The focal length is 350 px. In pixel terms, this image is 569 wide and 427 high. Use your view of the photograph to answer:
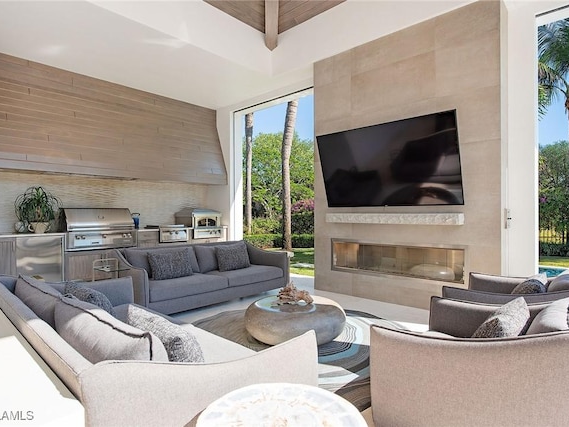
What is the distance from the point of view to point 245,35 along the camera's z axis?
5351 mm

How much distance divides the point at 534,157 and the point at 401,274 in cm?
195

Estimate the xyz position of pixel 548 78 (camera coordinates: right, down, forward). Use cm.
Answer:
(346, -177, 462)

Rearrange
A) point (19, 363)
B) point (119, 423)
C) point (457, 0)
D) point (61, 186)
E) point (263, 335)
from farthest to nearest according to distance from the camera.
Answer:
1. point (61, 186)
2. point (457, 0)
3. point (263, 335)
4. point (19, 363)
5. point (119, 423)

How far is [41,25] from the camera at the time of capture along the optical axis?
159 inches

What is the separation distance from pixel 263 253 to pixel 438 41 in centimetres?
354

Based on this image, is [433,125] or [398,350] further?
[433,125]

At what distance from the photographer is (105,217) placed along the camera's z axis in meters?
5.81

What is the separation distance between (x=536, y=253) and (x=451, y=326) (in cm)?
226

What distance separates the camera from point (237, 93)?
6522 millimetres

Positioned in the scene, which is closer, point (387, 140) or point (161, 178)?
point (387, 140)

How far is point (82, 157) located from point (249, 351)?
4674 mm

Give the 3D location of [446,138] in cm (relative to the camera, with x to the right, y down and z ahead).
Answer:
(182, -85, 397)

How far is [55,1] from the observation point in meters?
3.63

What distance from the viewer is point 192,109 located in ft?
23.0

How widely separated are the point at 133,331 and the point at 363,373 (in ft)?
6.04

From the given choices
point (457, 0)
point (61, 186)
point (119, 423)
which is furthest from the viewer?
point (61, 186)

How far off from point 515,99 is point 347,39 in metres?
2.30

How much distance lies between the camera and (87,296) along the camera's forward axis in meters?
2.23

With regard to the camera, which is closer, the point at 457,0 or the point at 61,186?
the point at 457,0

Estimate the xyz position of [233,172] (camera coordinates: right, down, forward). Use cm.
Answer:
(-106, -85, 729)

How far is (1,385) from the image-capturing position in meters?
1.11

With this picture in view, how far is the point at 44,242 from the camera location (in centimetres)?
500
